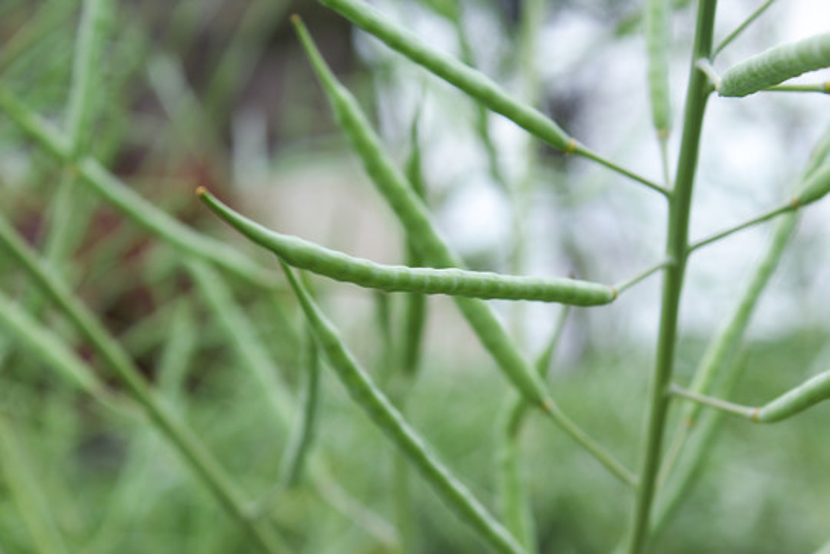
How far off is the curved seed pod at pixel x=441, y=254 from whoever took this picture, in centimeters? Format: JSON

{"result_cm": 24.2}

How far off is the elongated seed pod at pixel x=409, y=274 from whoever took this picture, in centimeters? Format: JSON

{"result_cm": 18.7}

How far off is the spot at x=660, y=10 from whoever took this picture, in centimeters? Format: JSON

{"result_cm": 24.9}

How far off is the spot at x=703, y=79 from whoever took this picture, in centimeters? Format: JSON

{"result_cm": 21.1}

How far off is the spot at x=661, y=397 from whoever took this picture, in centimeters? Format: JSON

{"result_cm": 23.2}

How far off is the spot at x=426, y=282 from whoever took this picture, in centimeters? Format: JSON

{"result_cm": 18.8}

